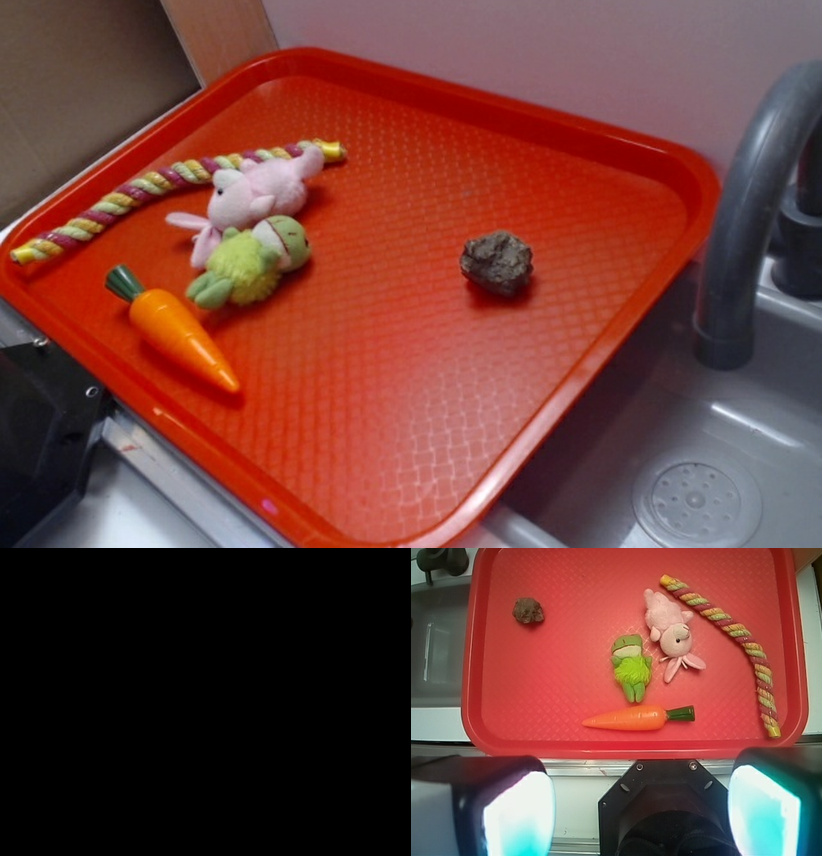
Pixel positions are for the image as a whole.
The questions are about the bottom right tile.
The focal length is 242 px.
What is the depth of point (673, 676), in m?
0.28
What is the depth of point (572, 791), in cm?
28.4
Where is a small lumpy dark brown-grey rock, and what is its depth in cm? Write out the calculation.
Location: (528, 609)
Edges: (512, 612), (541, 609)
Apparent size = √((541 − 512)² + (612 − 609)²) = 29 px
Actual size ≈ 3.4 cm
Distance = focal length × actual size ÷ apparent size = 242 × 3.4 ÷ 29 = 28.4 cm
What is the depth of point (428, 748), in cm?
30.2
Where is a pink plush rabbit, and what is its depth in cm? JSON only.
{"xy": [669, 632], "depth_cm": 27.0}
